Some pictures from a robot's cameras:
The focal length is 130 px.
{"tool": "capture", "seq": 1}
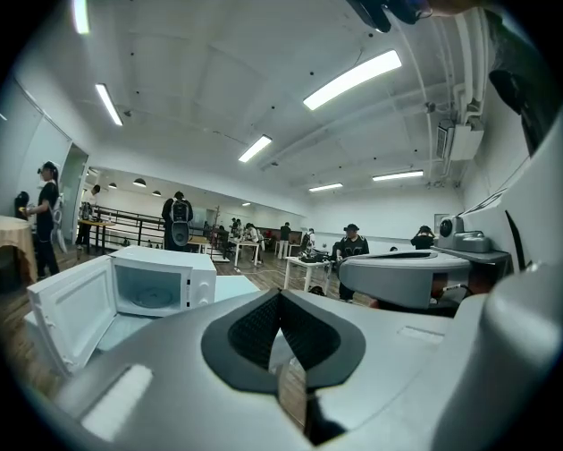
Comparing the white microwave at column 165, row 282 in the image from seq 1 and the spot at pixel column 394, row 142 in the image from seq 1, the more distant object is the spot at pixel column 394, row 142 in the image from seq 1.
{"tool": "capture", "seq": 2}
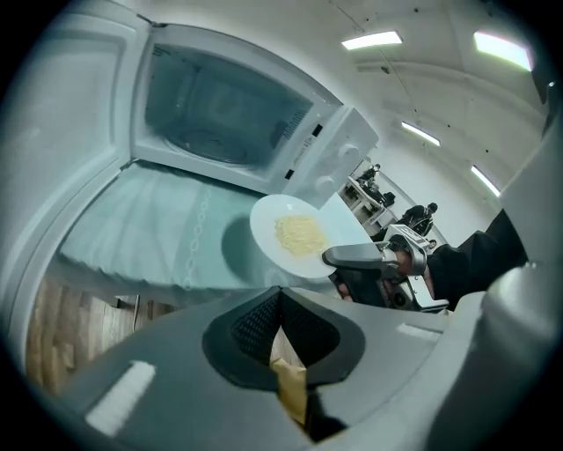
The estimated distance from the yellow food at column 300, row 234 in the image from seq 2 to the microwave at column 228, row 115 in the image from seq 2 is 40 centimeters.
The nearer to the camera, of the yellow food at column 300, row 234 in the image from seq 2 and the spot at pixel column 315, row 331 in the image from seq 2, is the spot at pixel column 315, row 331 in the image from seq 2.
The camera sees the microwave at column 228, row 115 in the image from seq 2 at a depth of 31 centimeters.
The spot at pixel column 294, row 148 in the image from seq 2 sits 23 centimeters from the camera.
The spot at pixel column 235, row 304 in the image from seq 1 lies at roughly 7 centimeters from the camera.
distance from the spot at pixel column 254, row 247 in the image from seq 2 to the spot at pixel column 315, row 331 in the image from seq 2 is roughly 16 centimeters
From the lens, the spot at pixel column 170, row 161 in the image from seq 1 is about 294 centimeters away.
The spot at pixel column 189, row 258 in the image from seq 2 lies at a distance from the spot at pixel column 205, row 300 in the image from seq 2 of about 5 centimeters.
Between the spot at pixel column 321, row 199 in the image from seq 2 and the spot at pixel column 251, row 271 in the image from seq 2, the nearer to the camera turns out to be the spot at pixel column 251, row 271 in the image from seq 2.
